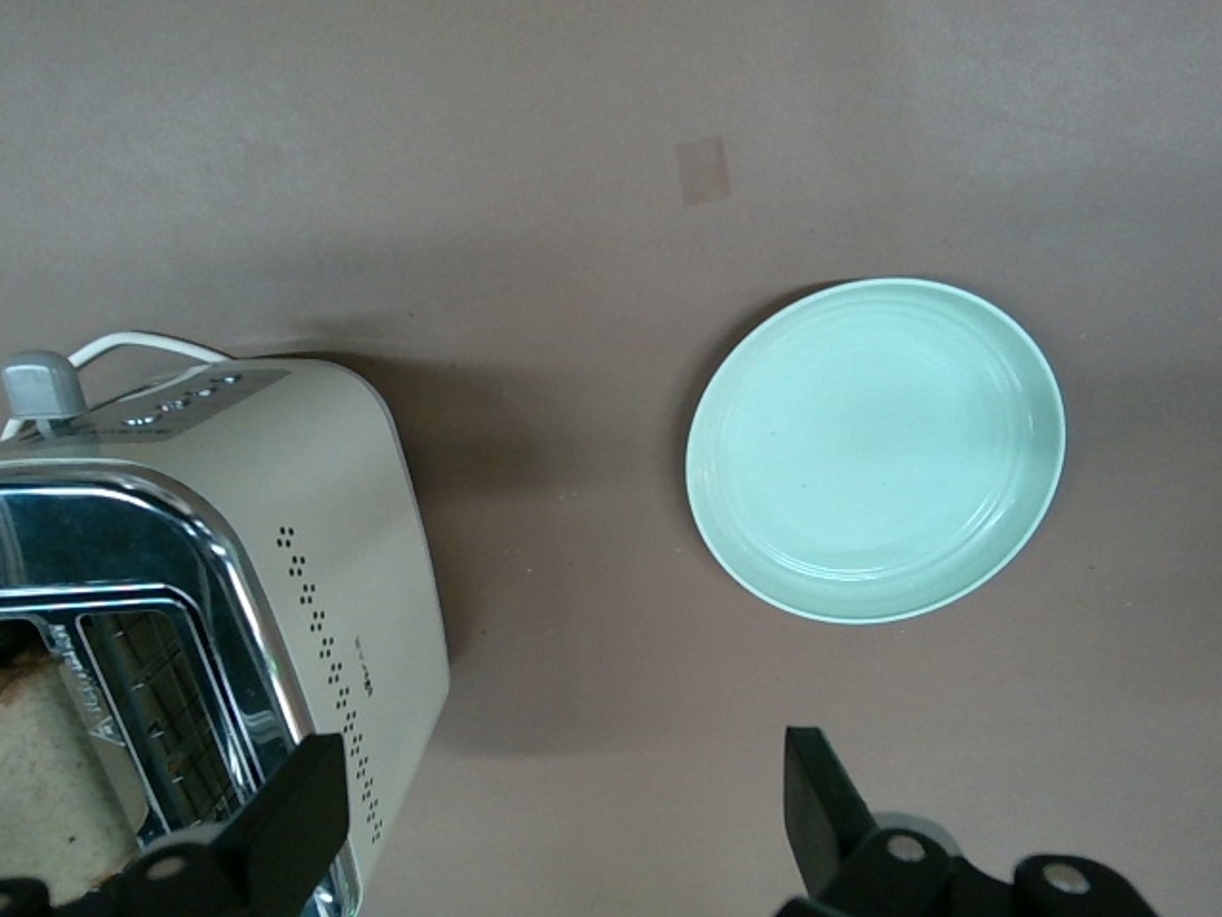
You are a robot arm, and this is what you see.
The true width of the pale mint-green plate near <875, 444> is 198 millimetres.
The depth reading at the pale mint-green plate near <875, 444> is 409 millimetres.
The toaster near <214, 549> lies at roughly 258 millimetres from the camera.
